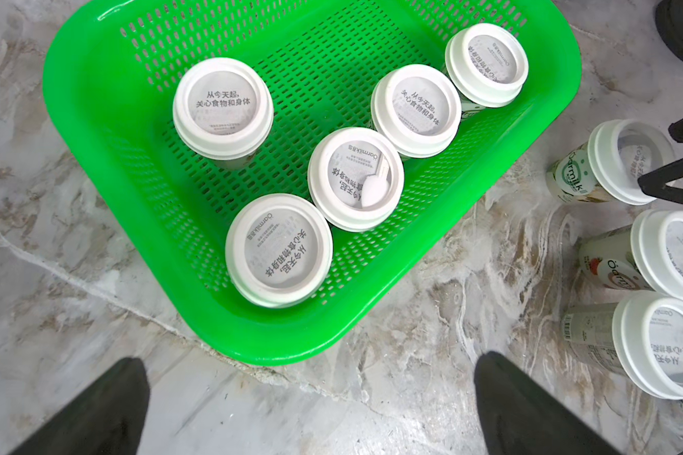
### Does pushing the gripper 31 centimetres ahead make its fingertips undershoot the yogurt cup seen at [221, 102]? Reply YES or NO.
NO.

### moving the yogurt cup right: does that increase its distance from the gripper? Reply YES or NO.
NO.

